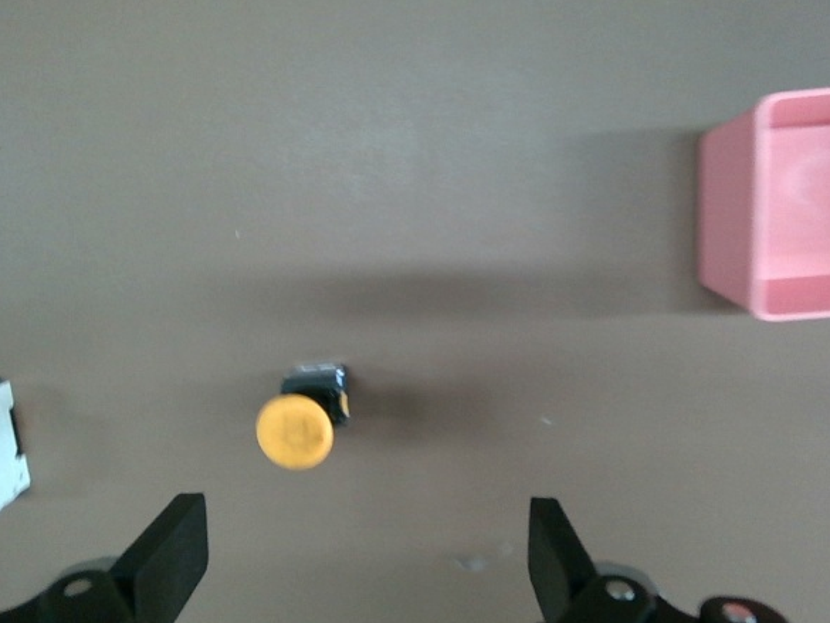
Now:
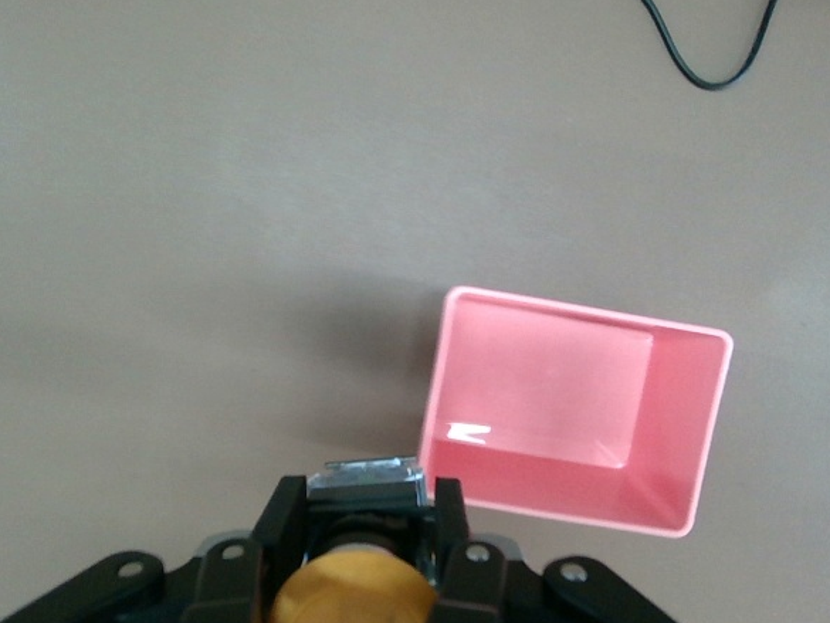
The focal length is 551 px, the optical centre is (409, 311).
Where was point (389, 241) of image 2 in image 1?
[629, 94]
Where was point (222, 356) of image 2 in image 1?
[483, 255]
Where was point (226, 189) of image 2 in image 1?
[452, 83]
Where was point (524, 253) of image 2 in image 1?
[771, 68]
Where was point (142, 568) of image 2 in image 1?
on the gripper
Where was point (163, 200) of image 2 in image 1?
[392, 112]
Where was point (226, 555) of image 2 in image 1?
on the gripper
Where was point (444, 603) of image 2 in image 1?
on the gripper
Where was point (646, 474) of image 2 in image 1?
out of view
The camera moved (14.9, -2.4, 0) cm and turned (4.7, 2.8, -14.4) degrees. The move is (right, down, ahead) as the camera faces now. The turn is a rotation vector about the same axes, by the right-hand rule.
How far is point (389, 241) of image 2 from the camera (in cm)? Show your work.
Same point in image 1: (629, 94)
Lens distortion: small
With the camera's turn undone = (629, 94) rotated by (-4.7, -2.8, 14.4) degrees = (633, 203)
Parallax in x = 633 - 389 = 244 px
Pixels from centre = 633 - 409 = 224 px
Depth = (focal length * move right - pixels from centre * move ahead) / parallax = (551 * 14.9 - 224 * 0) / 244 = (8209.9 - 0) / 244 = 8209.9 / 244 = 33.6 cm
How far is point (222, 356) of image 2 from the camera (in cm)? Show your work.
Same point in image 1: (483, 255)
Lens distortion: small
With the camera's turn undone = (483, 255) rotated by (-4.7, -2.8, 14.4) degrees = (462, 317)
Parallax in x = 462 - 222 = 240 px
Pixels from centre = 462 - 409 = 53 px
Depth = (focal length * move right - pixels from centre * move ahead) / parallax = (551 * 14.9 - 53 * 0) / 240 = (8209.9 - 0) / 240 = 8209.9 / 240 = 34.2 cm
